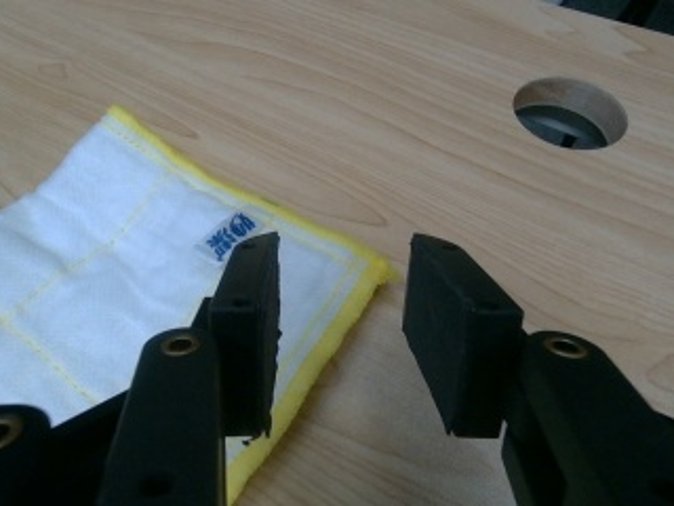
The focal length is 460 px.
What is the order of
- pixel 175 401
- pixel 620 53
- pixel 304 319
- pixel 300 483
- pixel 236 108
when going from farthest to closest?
pixel 620 53, pixel 236 108, pixel 304 319, pixel 300 483, pixel 175 401

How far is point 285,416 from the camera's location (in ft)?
0.461

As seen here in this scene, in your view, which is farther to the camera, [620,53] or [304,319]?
[620,53]

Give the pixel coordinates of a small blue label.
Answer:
(228, 235)

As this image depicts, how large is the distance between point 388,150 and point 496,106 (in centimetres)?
6.0

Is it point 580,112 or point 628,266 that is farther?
point 580,112

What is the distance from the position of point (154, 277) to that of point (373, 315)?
83 mm

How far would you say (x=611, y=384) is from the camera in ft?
0.218

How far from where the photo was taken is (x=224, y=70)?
237mm

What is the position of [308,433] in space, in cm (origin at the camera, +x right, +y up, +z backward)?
(-0.9, -5.6, -14.2)

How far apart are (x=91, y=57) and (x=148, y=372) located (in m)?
0.244

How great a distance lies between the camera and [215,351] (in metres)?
0.070

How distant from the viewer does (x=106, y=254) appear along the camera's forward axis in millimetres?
173

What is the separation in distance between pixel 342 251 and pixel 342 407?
5.8 cm

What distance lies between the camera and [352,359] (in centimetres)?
15.5

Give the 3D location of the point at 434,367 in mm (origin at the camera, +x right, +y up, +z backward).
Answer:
(19, -22, -91)

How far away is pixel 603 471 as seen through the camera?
0.052 m

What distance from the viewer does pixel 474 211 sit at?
0.190m
